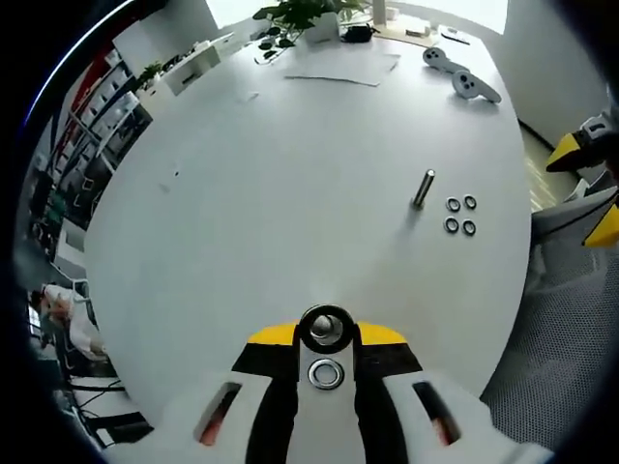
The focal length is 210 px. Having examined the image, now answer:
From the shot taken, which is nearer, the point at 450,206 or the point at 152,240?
the point at 450,206

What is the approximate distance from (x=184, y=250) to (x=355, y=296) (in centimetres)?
24.6

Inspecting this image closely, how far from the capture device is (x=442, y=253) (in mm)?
193

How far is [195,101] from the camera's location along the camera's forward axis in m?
0.470

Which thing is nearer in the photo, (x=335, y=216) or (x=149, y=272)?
(x=335, y=216)

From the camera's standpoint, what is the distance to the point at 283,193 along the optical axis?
253 millimetres

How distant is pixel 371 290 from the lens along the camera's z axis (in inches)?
7.64

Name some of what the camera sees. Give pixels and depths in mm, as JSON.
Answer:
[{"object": "upright stud", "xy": [424, 188], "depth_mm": 181}]

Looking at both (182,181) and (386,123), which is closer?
(386,123)

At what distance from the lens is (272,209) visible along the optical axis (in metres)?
0.247

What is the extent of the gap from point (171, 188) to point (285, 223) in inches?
10.79

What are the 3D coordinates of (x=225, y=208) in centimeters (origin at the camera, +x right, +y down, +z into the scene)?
(-13.6, -3.8, 26.2)

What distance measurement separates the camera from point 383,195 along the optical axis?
22.9 centimetres

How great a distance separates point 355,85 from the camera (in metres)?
0.328

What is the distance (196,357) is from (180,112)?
27.71 inches

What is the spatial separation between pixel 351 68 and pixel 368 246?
43.8 centimetres

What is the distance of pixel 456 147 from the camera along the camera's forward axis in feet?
0.785

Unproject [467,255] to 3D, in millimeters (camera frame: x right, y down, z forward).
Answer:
(161, 23, 186)
